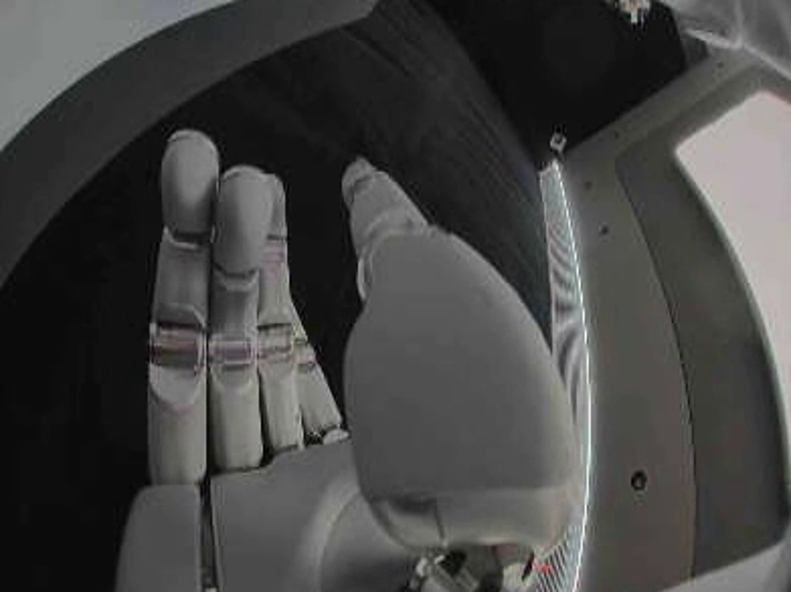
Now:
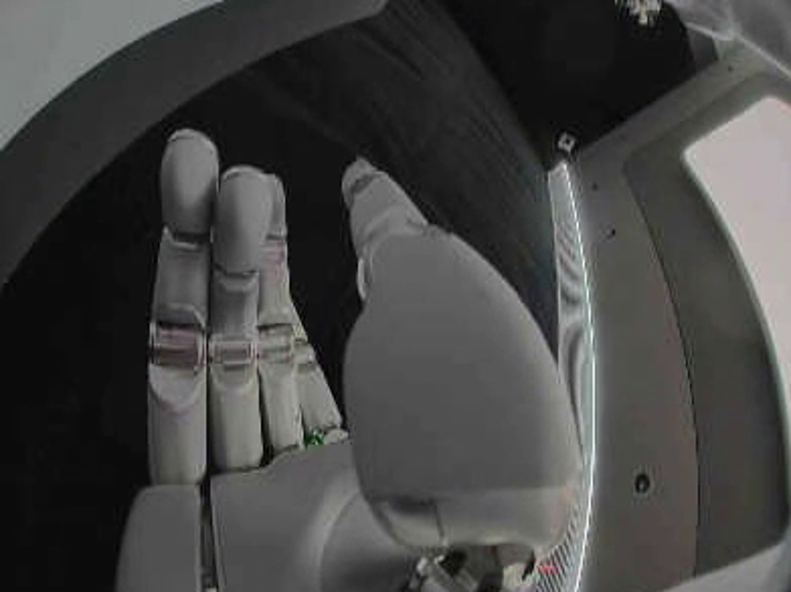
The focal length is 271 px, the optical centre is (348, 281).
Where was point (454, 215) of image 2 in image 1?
[445, 217]
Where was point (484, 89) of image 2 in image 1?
[475, 91]
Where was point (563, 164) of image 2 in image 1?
[554, 164]
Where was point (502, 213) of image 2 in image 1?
[494, 213]
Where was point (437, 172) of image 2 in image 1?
[429, 175]
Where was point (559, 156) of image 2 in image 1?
[550, 156]
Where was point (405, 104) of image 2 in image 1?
[395, 106]
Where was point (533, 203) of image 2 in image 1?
[525, 202]
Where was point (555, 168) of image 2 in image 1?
[546, 168]
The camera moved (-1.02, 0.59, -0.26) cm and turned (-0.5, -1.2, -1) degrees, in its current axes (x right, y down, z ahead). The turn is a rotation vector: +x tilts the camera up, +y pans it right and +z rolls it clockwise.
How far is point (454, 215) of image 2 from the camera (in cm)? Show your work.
In image 1: (445, 217)
Lens distortion: too large to triangulate
Depth by eye ≈ 118.0 cm
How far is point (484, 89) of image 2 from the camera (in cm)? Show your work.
In image 1: (475, 91)
Lens distortion: too large to triangulate
Depth by eye ≈ 177.6 cm
